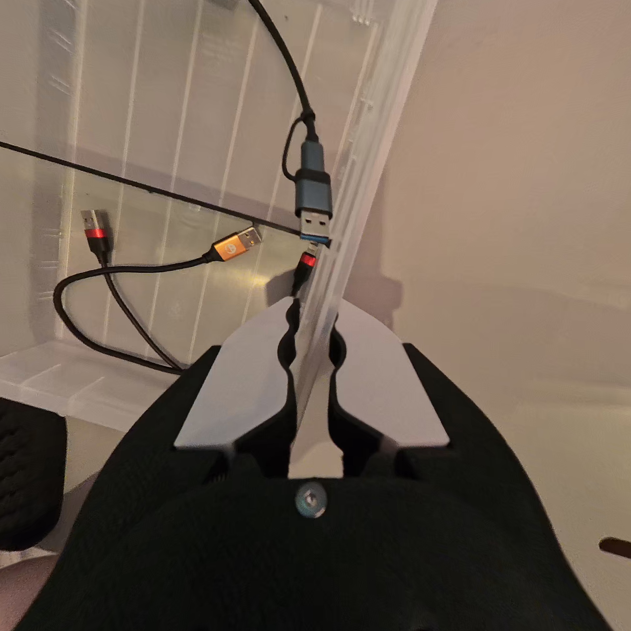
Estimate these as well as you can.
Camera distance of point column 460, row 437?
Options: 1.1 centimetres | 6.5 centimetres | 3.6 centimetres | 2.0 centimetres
6.5 centimetres

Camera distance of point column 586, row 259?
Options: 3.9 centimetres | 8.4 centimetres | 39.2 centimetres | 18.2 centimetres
18.2 centimetres

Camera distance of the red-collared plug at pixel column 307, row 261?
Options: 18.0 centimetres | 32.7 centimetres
18.0 centimetres

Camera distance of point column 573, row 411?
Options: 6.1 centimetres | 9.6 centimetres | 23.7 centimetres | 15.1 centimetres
23.7 centimetres

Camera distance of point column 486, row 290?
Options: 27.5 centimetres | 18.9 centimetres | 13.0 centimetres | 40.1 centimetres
18.9 centimetres

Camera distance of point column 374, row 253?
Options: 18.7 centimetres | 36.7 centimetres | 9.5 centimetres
18.7 centimetres

